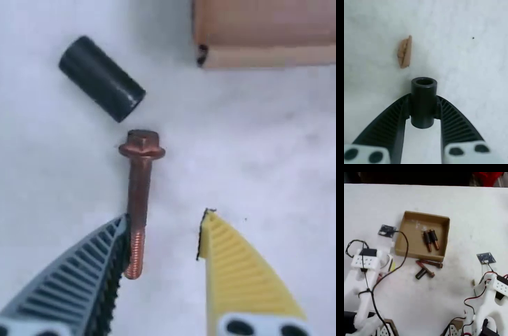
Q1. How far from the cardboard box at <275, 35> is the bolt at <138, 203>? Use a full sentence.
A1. The straight-line distance between the bolt at <138, 203> and the cardboard box at <275, 35> is 0.096 m.

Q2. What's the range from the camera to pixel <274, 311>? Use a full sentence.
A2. Along the camera's viewing axis, pixel <274, 311> is 0.083 m out.

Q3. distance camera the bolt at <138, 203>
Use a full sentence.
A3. In camera coordinates, the bolt at <138, 203> has a depth of 0.150 m.

